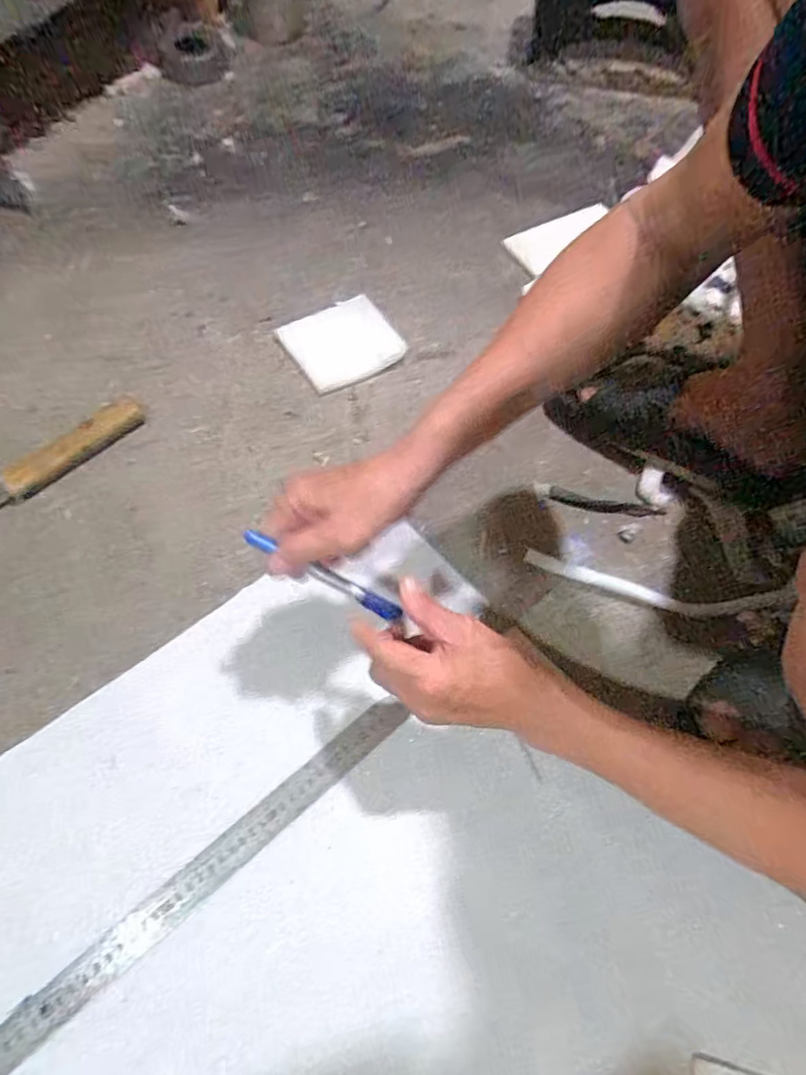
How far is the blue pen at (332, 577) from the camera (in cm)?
38.5
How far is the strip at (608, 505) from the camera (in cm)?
56.6
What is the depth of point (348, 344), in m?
0.64
